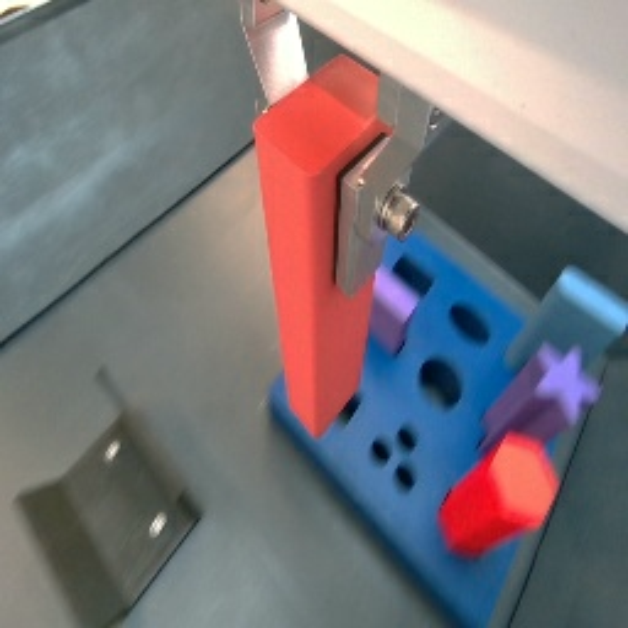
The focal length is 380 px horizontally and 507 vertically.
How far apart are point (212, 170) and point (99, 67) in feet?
0.535

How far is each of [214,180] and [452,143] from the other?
324 mm

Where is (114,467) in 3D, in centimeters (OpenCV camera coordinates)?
(-19.0, 11.4, 37.5)

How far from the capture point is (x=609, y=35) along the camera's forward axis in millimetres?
57

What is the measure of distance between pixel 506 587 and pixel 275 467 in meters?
0.227

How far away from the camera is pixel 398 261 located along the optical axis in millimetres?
440

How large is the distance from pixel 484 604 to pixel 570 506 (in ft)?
0.443

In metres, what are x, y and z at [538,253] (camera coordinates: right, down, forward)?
(0.279, -0.054, 0.458)

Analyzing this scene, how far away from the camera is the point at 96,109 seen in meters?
0.471

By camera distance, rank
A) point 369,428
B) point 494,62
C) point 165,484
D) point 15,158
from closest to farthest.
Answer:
point 494,62 < point 165,484 < point 369,428 < point 15,158

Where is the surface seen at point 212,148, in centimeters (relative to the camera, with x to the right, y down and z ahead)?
(-13.6, -17.8, 54.8)

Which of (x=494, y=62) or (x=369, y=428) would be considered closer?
(x=494, y=62)

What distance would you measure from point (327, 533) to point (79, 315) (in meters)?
0.340

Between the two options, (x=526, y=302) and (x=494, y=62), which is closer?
(x=494, y=62)

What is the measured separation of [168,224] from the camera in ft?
1.682

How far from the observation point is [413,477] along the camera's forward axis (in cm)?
34.1

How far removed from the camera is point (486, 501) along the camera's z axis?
0.250 metres

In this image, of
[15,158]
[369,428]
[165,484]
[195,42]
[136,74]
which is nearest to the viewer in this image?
[165,484]

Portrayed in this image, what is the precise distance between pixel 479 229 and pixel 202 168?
1.255ft

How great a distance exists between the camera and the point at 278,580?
34.5 centimetres

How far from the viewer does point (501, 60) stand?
0.214 feet

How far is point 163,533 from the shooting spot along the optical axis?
0.351 m
